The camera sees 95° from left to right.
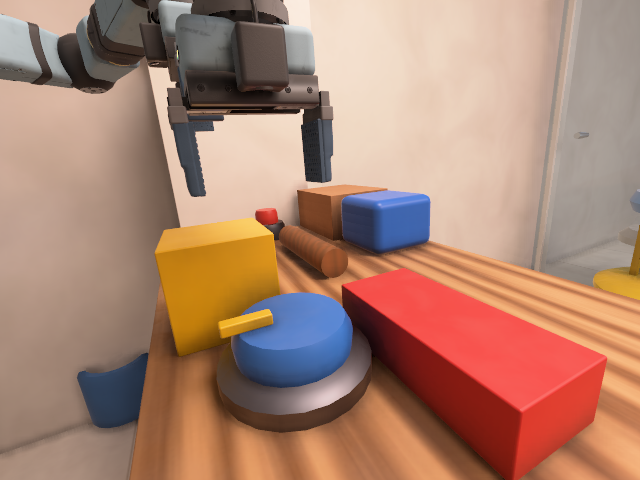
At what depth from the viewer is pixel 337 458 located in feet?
0.711

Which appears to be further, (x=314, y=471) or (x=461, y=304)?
(x=461, y=304)

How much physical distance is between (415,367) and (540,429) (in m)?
0.091

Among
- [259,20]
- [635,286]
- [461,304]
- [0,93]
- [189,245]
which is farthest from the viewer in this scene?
[635,286]

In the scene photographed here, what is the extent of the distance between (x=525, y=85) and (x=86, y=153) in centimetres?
239.7

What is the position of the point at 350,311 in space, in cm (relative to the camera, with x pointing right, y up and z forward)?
(3.7, -8.6, 35.7)

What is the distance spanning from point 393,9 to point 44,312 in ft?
6.359

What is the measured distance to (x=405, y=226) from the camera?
0.641m

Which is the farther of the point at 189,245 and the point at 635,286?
the point at 635,286

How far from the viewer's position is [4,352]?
1045 mm

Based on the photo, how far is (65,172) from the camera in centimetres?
101.2

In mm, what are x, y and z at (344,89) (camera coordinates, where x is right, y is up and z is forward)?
(114, 703, 1377)

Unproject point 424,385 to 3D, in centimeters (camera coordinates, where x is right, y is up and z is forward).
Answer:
(9.0, -12.5, 25.3)

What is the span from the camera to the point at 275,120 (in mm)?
885

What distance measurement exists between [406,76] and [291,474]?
1.699 m

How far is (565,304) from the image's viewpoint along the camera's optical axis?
39.7cm

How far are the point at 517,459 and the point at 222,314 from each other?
0.981 ft

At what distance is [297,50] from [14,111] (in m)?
1.213

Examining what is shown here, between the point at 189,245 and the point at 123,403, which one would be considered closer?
the point at 189,245

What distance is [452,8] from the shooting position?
153.4 cm

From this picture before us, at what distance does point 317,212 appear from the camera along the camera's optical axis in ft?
2.758

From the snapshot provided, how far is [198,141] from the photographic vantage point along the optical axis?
0.809 metres

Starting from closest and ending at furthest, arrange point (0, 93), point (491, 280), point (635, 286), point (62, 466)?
point (491, 280)
point (0, 93)
point (62, 466)
point (635, 286)
